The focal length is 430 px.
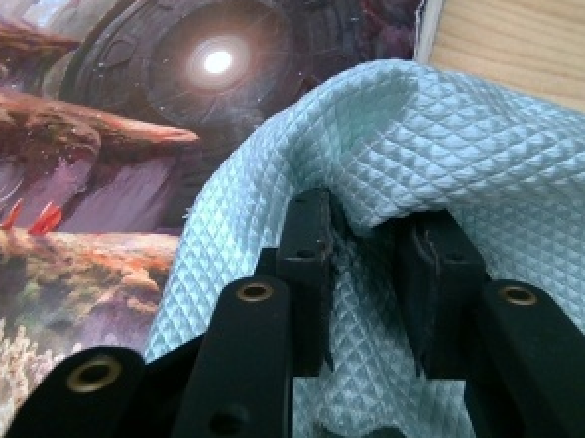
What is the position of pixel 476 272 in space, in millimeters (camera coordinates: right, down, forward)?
(31, 9, 71)

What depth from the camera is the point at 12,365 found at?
0.130 meters

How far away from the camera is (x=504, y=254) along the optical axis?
9.4 cm

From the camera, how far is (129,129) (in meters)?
0.141

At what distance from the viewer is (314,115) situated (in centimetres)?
9.0

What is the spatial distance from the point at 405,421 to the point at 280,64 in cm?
11.1

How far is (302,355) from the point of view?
0.076m

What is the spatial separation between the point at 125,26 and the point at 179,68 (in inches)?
1.15

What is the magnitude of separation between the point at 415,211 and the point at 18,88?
0.481 ft

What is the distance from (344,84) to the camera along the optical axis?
8.6 centimetres

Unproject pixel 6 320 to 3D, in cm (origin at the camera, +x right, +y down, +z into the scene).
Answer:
(-8.4, 3.0, 13.4)

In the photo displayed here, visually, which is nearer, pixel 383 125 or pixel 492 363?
pixel 492 363

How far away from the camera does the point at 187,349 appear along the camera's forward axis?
70mm

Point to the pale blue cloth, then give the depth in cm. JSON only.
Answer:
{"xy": [544, 215], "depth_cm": 8.7}

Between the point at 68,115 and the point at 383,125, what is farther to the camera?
the point at 68,115

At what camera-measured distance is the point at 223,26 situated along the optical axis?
0.149m

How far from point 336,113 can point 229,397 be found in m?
0.059

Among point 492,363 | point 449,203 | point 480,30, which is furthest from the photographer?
point 480,30
